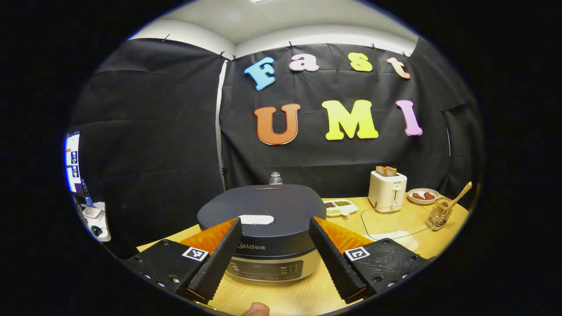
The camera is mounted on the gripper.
How much distance separates the camera from the point at [336, 66]?
Answer: I'd say 762 millimeters.
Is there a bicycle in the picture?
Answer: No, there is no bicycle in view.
Find the depth of the point at [175, 197].
Answer: The depth is 699 millimeters.
What's the z-distance of the toaster at [387, 191] from the camera?
Answer: I'd estimate 405 millimeters.
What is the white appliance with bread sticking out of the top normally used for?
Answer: Toasting bread.
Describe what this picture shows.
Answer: A two-jawed gripper faces a dark kitchen appliance on a wooden table, with other kitchen items to the right and colorful letters hanging on a black curtain behind.
